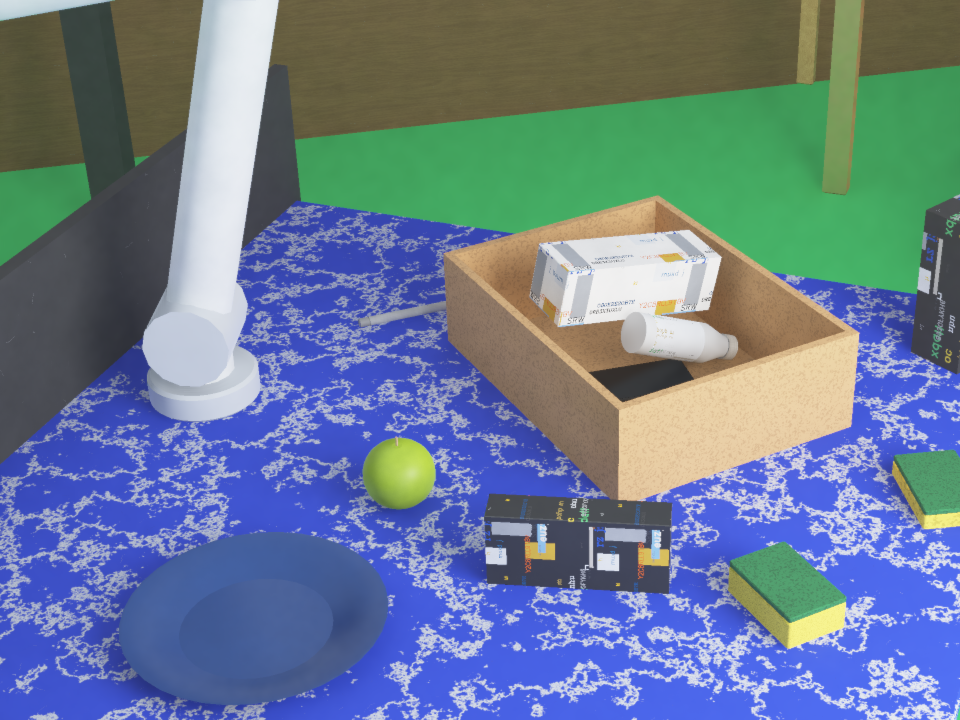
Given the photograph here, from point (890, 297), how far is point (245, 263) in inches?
33.13

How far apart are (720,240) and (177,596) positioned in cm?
77.8

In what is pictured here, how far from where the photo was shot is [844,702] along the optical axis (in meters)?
1.504

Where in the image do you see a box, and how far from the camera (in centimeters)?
(623, 277), 191.0 centimeters

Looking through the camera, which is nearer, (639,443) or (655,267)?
(639,443)

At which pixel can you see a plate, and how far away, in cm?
(253, 618), 162.9 cm

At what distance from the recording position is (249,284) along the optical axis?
2.221 m

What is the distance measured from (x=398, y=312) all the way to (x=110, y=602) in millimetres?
602

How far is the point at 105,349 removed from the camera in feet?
6.687

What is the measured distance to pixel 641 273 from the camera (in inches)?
75.56

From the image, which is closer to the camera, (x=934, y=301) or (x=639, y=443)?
(x=639, y=443)

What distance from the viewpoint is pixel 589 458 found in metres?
1.800

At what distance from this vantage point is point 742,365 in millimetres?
1770

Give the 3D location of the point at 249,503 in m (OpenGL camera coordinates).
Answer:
(-0.244, -0.152, -1.799)

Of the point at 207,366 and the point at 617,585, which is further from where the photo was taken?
the point at 207,366

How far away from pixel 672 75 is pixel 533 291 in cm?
257.2

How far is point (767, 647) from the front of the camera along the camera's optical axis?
157.1 centimetres

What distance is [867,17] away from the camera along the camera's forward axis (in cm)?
441.5

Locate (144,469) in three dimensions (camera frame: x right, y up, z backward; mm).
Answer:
(-368, -120, -1862)
